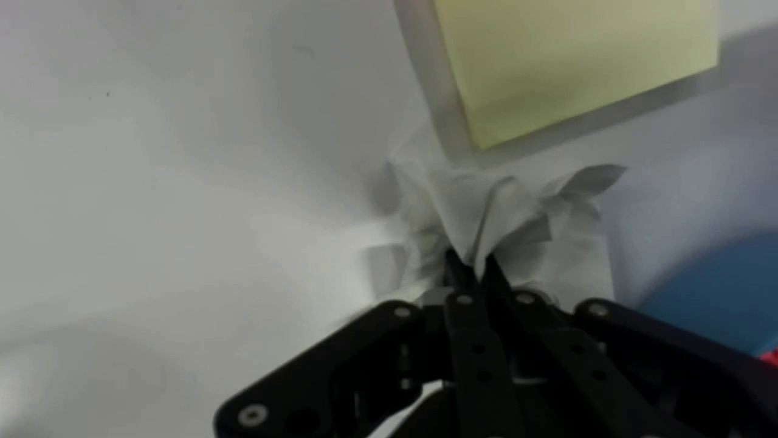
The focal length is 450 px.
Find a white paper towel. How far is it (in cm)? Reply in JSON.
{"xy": [471, 208], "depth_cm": 15.2}
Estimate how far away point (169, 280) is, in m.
0.17
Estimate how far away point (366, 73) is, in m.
0.15
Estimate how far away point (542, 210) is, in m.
0.15
